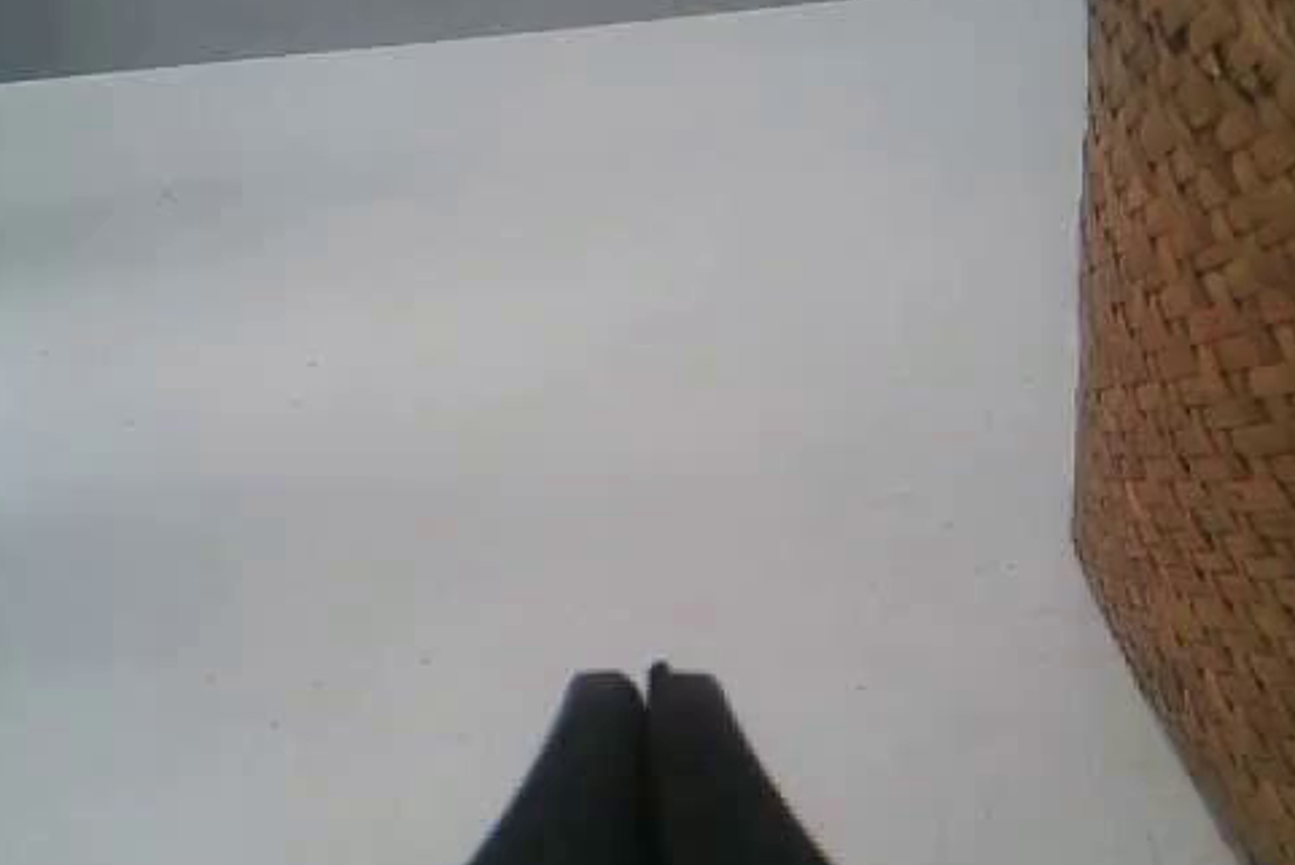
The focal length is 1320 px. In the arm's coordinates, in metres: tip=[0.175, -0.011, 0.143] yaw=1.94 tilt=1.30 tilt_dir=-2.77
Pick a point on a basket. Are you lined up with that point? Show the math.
Basket: at (1285, 507)
Going straight down, the gripper lands: below the picture
Offset right in the picture ≈ 0.097 m
Offset up in the picture ≈ 0.077 m
Picture right, in the arm's axes = (cos(yaw), sin(yaw)) = (cos(1.94), sin(1.94)) = (-0.361, 0.933)
Picture up, in the arm's axes = (-sin(yaw), cos(yaw)) = (-0.933, -0.361)
Move = offset right × picture right + offset up × picture up = 0.097 × (-0.361, 0.933) + 0.077 × (-0.933, -0.361) = (-0.107, 0.063) m
New position = tip + move = (0.175, -0.011) + (-0.107, 0.063) = (0.068, 0.052) m
Distance to move = √((-0.107)² + 0.063²) = 0.124 m
Lined up (within 0.02 m)? 0.124 ≥ 0.02, so no
